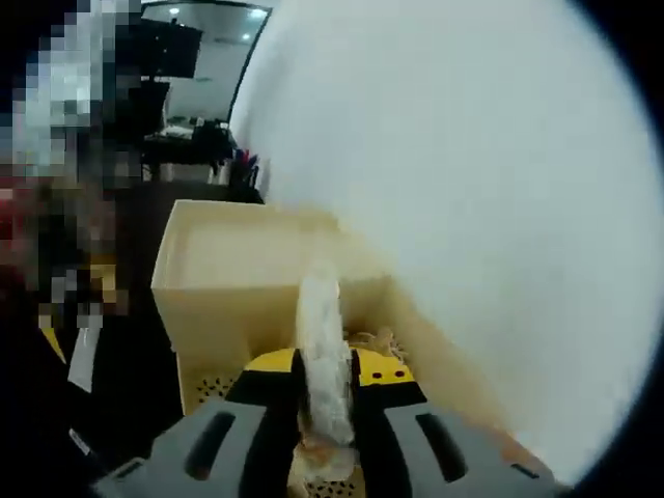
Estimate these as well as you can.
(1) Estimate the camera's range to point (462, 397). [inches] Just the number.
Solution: 5.1
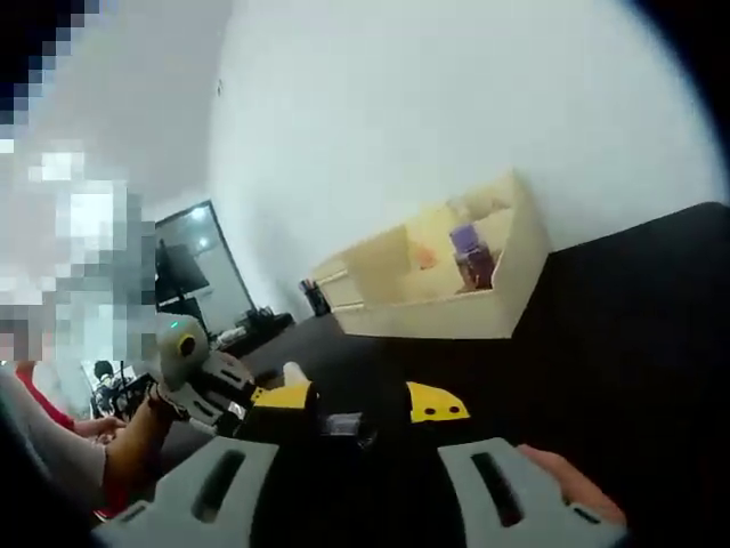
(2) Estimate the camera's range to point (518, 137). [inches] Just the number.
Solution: 10.4
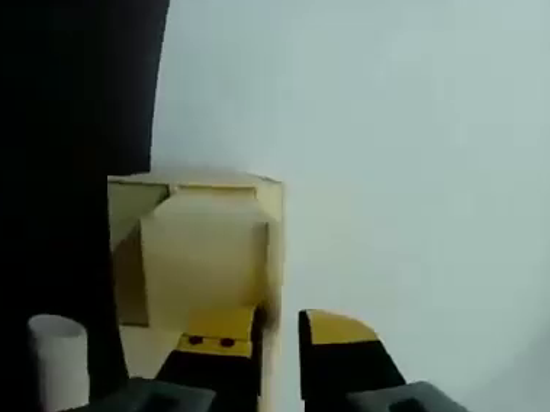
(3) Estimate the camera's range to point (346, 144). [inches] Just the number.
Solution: 18.6
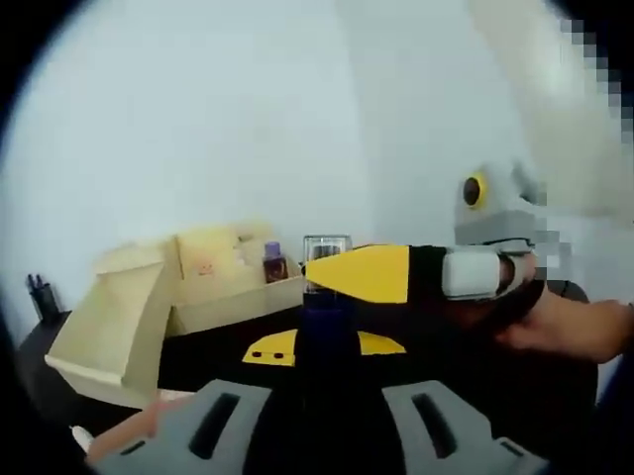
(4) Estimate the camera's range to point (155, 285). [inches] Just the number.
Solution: 7.4
